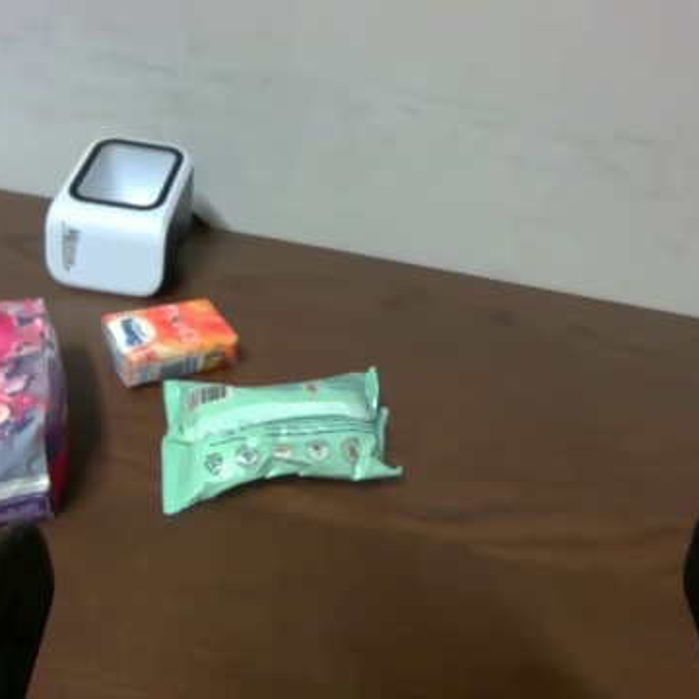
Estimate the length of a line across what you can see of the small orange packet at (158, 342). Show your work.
Real size ~ 7.4 cm
Endpoints: (111, 352), (231, 329)
Apparent size = sqrt((231 - 111)**2 + (352 - 329)**2) = 122 px
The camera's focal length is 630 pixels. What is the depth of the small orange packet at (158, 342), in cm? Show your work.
Depth = focal length * real size / apparent size = 630 * 7.4 / 122 = 38.2 cm
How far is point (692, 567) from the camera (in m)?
0.10
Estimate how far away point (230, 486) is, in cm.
31.1
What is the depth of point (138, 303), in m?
0.47
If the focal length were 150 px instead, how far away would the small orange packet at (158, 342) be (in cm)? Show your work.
Depth = focal length * real size / apparent size = 150 * 7.4 / 122 = 9.1 cm
